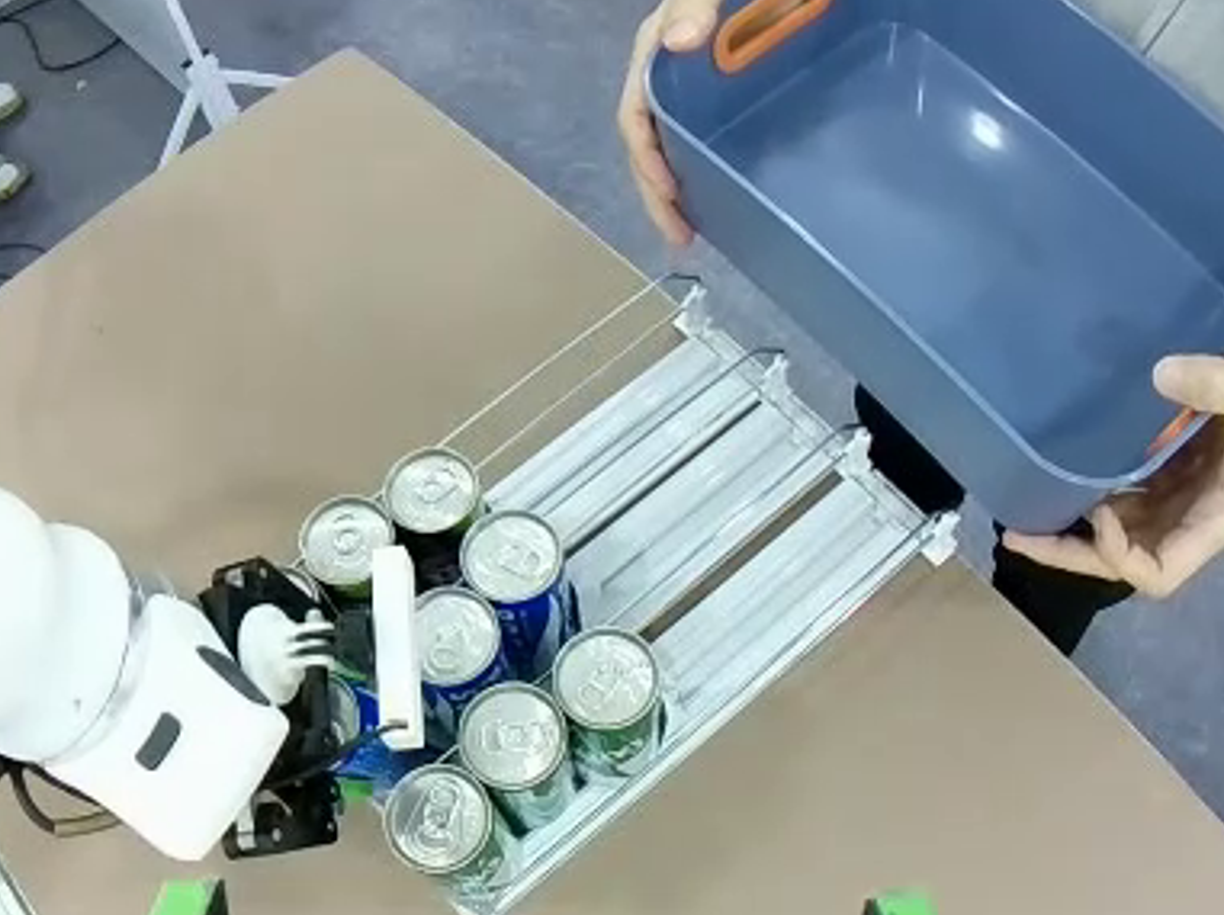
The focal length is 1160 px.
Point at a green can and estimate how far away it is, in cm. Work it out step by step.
Position in the image: (444, 829)
Edge pixels: (425, 873), (480, 790)
Span in the image = √((480 - 425)² + (873 - 790)²) = 100 px
Actual span ≈ 4.7 cm
Distance = focal length · actual span / span in the image = 1160 · 4.7 / 100 = 54.5 cm
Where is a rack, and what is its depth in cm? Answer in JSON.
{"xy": [730, 524], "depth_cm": 71.9}
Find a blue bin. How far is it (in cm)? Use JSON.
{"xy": [930, 155], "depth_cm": 56.4}
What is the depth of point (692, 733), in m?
0.674
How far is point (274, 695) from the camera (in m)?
0.432
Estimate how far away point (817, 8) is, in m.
0.545
